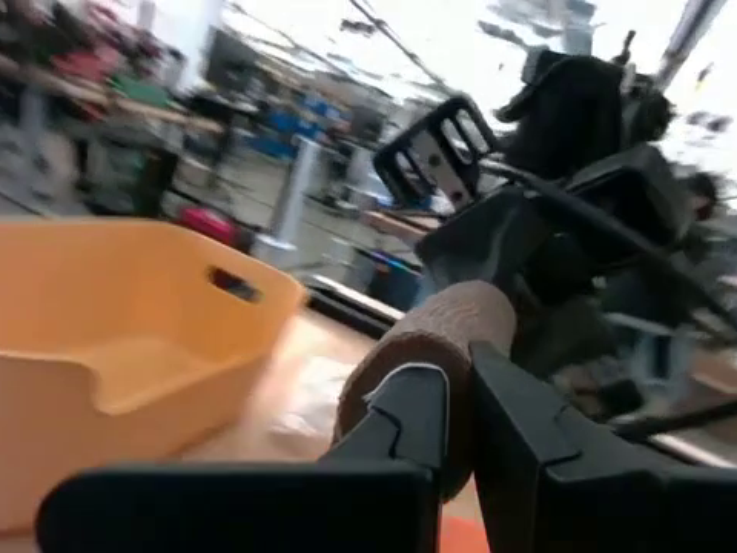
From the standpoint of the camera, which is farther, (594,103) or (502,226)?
(594,103)

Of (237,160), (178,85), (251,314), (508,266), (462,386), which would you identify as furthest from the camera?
(237,160)

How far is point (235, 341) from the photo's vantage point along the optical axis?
0.490m

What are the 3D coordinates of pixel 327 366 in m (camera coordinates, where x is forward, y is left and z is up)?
(0.601, 0.048, -0.108)

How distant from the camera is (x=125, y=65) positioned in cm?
352.3

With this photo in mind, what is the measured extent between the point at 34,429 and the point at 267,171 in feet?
15.413

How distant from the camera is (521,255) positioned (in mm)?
216

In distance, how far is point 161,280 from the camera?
0.506m

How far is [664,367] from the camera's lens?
6.359ft

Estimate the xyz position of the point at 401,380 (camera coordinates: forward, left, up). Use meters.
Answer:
(0.085, -0.006, -0.018)

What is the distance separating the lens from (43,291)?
16.62 inches

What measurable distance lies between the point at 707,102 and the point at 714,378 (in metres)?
2.145

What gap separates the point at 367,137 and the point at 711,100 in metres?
2.930

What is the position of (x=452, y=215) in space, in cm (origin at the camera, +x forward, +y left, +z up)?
(23.7, -4.1, 2.9)

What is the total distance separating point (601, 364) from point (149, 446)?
0.932ft

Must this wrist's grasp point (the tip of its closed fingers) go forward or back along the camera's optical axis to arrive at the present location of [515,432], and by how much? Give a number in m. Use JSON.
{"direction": "back", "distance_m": 0.042}

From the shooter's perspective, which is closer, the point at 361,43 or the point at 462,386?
the point at 462,386

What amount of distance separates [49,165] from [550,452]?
14.570 ft

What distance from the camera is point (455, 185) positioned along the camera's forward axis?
0.245 meters

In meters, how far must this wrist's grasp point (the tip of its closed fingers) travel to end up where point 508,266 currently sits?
0.114

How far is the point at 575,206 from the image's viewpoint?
228 mm

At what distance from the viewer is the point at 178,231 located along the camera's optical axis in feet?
1.653

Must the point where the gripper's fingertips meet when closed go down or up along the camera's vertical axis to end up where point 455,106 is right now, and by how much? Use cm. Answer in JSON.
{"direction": "up", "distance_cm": 9.8}

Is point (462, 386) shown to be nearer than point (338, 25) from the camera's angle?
Yes

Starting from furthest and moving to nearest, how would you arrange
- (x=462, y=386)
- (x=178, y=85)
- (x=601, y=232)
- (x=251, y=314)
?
(x=178, y=85) → (x=251, y=314) → (x=601, y=232) → (x=462, y=386)

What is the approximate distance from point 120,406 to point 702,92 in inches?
183.39

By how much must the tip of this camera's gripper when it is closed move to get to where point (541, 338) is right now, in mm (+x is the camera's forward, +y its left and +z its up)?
(114, -61, -9)
